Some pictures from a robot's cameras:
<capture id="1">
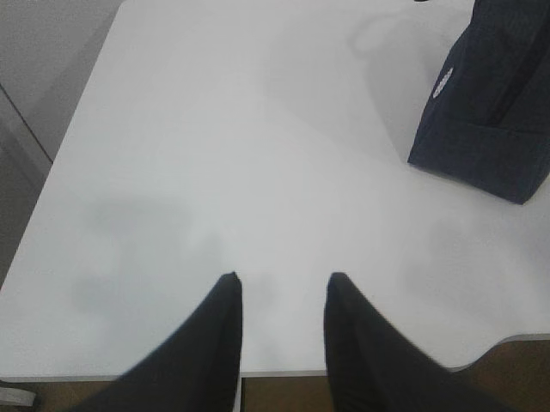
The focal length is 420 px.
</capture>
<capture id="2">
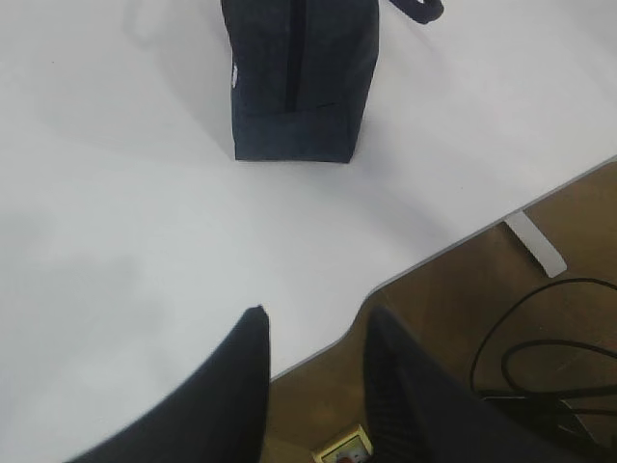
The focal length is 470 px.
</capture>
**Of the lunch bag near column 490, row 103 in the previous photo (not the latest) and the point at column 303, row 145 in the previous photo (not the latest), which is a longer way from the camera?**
the point at column 303, row 145 in the previous photo (not the latest)

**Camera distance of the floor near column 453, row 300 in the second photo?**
around 110.3 cm

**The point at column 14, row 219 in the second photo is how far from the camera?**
around 39.3 cm

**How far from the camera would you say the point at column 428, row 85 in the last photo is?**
around 49.5 cm

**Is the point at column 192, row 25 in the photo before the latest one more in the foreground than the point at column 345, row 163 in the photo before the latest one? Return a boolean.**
false

